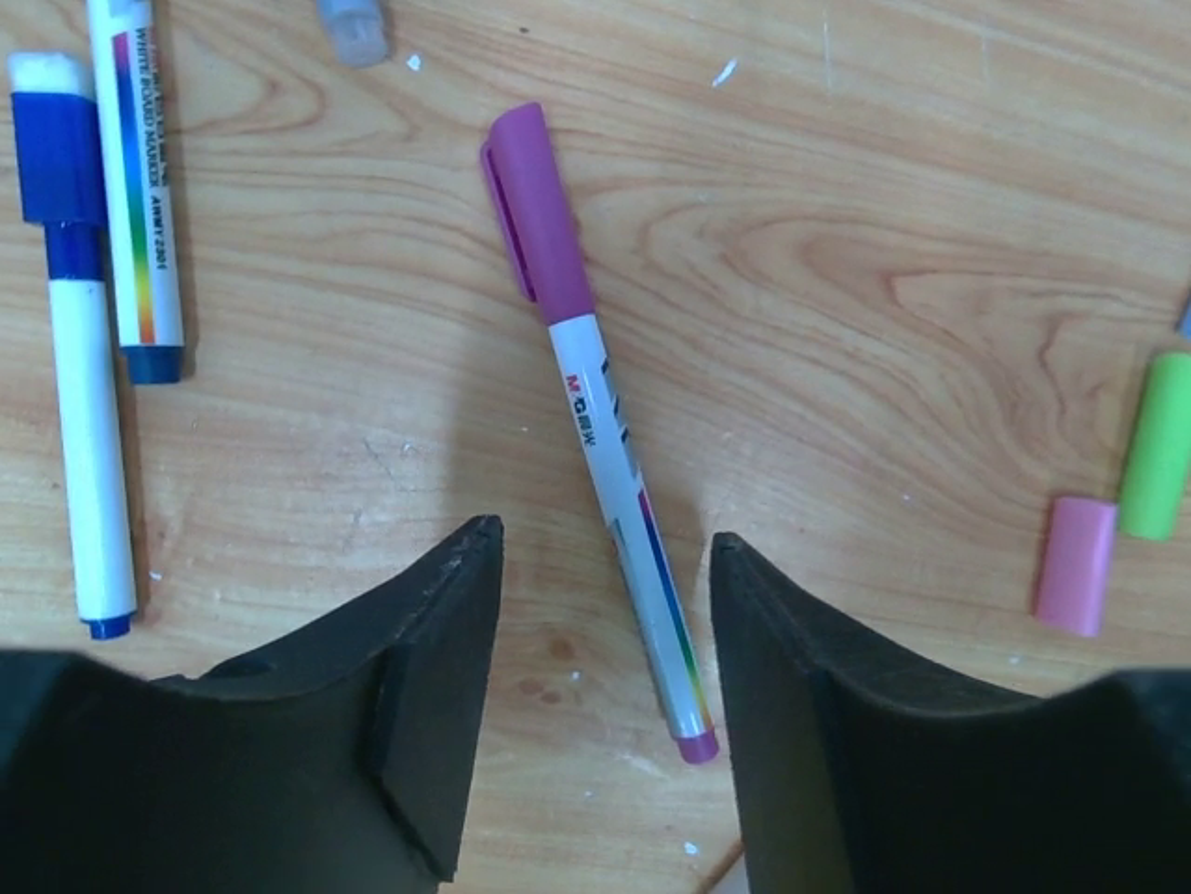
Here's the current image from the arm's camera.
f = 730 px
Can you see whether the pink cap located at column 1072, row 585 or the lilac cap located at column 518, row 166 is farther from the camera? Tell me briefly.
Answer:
It's the pink cap.
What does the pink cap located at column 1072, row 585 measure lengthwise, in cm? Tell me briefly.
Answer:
About 3.0 centimetres, I think.
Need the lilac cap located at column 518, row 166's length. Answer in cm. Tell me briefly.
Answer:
4.1 centimetres, roughly.
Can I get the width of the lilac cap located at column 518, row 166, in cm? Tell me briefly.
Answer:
1.5 centimetres or so.
